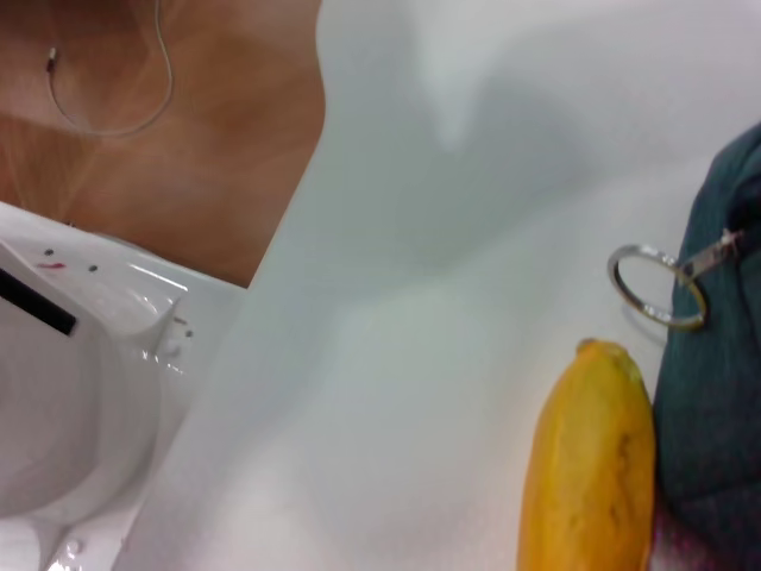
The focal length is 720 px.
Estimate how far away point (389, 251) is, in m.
0.278
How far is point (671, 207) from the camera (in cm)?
28.0
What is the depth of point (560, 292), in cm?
27.2
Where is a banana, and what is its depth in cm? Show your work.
Location: (589, 465)
Opposite edges: (531, 453), (655, 462)
Apparent size = sqrt((655 - 531)**2 + (462 - 453)**2) = 124 px
Real size ~ 3.9 cm
Depth = focal length * real size / apparent size = 720 * 3.9 / 124 = 22.6 cm
